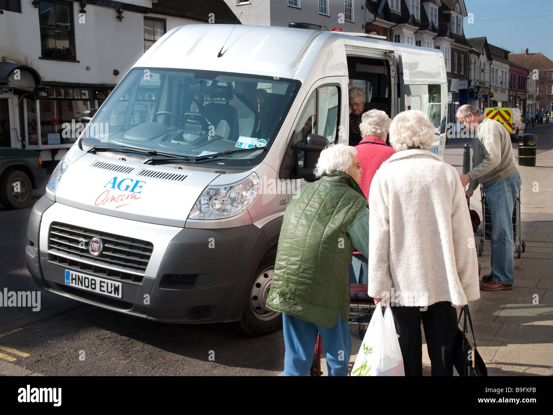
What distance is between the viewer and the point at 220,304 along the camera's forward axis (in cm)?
430

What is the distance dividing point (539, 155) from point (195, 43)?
24543 mm

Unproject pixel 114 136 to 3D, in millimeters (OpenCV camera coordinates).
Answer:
(-1496, -653, 5232)

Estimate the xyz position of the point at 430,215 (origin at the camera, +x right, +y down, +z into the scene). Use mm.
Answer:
(883, 48, 3243)

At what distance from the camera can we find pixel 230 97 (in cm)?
515

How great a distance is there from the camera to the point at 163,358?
447cm

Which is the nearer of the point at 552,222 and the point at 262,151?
the point at 262,151

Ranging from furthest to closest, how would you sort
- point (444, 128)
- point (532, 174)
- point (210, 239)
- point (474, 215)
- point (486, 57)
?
1. point (486, 57)
2. point (532, 174)
3. point (444, 128)
4. point (474, 215)
5. point (210, 239)

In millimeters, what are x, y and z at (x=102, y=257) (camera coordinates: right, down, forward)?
(-1340, 387, 4349)

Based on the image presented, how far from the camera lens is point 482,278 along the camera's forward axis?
667 centimetres

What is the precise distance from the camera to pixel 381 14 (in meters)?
44.2

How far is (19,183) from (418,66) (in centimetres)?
830

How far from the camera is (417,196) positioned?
127 inches

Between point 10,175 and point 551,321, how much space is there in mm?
10249

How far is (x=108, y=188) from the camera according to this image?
4548 mm

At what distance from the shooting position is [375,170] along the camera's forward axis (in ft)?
16.2

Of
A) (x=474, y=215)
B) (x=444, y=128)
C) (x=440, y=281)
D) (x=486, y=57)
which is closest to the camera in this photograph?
(x=440, y=281)

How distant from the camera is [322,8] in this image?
110 ft

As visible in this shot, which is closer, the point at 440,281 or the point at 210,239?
the point at 440,281

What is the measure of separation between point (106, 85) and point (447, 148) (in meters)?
18.7

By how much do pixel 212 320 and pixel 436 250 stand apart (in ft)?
6.09
